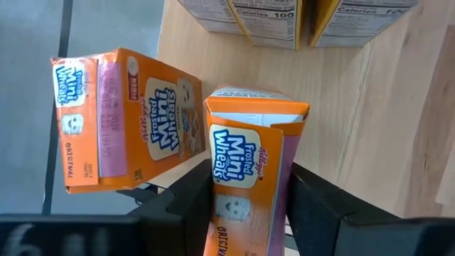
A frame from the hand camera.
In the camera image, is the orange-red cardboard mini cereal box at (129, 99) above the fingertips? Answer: yes
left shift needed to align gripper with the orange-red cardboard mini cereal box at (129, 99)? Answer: yes
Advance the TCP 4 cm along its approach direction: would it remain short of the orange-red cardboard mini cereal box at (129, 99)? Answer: no
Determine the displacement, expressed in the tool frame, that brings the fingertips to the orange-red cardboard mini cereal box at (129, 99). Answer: 6.1 cm left; 3.0 cm up; 1.8 cm forward
